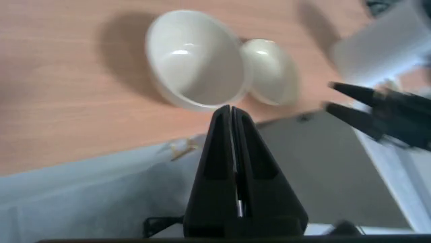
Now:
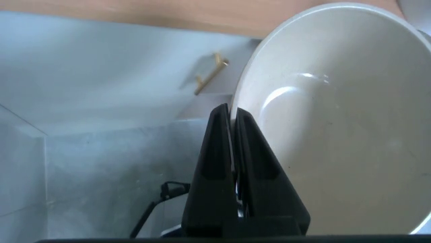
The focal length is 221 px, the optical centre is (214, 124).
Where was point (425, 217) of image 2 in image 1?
out of view
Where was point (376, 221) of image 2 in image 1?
out of view
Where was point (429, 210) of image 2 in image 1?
out of view
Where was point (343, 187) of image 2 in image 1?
out of view
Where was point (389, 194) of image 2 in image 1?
out of view
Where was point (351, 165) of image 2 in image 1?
out of view
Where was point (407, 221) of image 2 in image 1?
out of view
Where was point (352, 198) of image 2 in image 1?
out of view
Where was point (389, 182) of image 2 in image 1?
out of view
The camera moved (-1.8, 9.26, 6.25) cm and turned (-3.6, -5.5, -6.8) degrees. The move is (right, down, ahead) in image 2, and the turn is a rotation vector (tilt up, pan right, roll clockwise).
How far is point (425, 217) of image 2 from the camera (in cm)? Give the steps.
In image 1: out of view, so can't triangulate
Depth ≈ 12.9 cm
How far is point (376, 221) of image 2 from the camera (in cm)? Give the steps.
In image 1: out of view, so can't triangulate
Depth ≈ 14.1 cm
